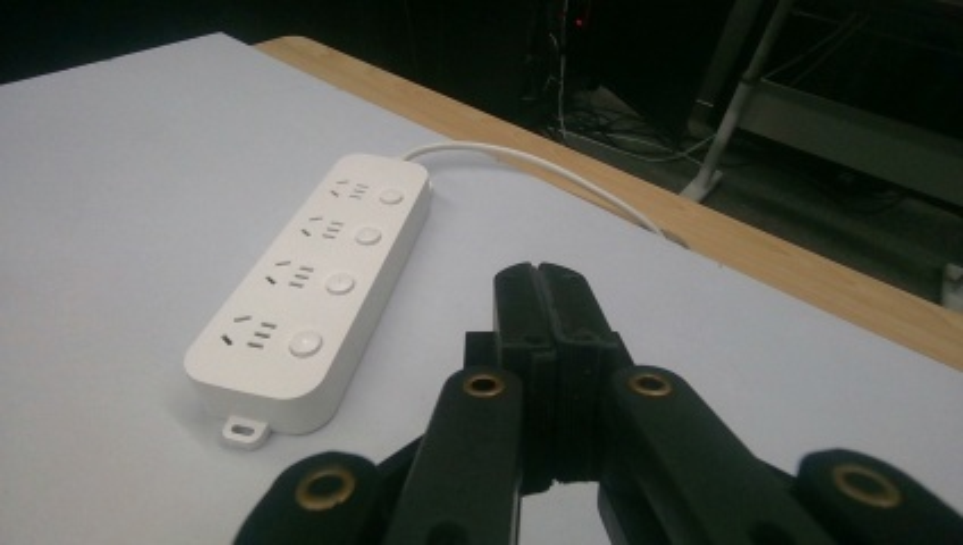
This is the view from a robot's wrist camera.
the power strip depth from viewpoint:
23.5cm
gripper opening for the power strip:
7.7cm
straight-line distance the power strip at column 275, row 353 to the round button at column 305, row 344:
1.4cm
